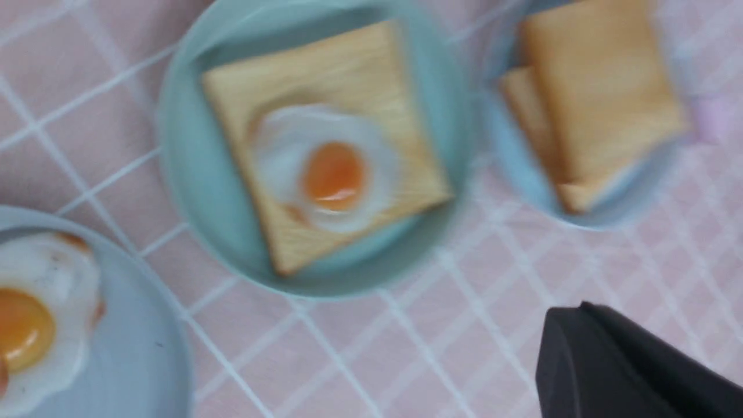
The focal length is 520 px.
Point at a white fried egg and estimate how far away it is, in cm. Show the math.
Position in the image: (53, 306)
Opposite edges: (52, 233), (52, 393)
Apparent span = 393 − 233 = 160 px
Physical span ≈ 8.2 cm
Depth = focal length × physical span ÷ apparent span = 520 × 8.2 ÷ 160 = 26.6 cm
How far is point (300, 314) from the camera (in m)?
0.334
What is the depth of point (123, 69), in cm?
29.4
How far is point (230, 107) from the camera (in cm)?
27.6
